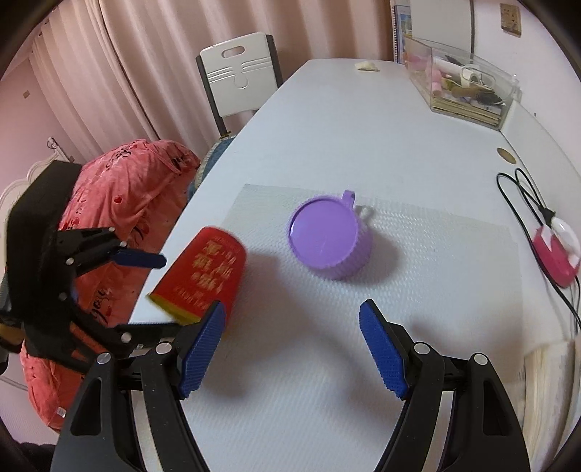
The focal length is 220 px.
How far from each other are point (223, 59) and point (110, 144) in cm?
160.9

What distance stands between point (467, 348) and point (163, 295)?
0.245 meters

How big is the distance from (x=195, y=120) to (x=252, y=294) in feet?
4.865

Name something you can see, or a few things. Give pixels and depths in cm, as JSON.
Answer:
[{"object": "red cup", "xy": [203, 275], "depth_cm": 15.9}, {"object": "white chair", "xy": [239, 73], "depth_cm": 75.4}, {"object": "purple cup", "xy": [328, 238], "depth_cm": 15.3}]

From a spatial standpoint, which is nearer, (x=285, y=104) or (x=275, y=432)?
(x=275, y=432)

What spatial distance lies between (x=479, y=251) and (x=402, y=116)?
300 millimetres

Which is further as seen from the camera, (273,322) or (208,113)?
(208,113)

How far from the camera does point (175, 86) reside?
100.2 cm

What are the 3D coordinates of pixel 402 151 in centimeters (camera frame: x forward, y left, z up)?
(27.4, -16.3, 13.7)

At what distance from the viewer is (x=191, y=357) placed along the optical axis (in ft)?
0.240

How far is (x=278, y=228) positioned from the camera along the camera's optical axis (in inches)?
9.22

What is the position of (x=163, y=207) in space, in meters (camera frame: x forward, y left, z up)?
(1.083, 0.686, 0.215)

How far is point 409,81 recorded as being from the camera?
1.484 ft

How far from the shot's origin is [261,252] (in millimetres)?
222

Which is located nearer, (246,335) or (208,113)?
(246,335)

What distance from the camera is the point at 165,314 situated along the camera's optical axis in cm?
20.3

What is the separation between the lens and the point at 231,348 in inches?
6.87

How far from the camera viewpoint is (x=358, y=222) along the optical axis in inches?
5.90
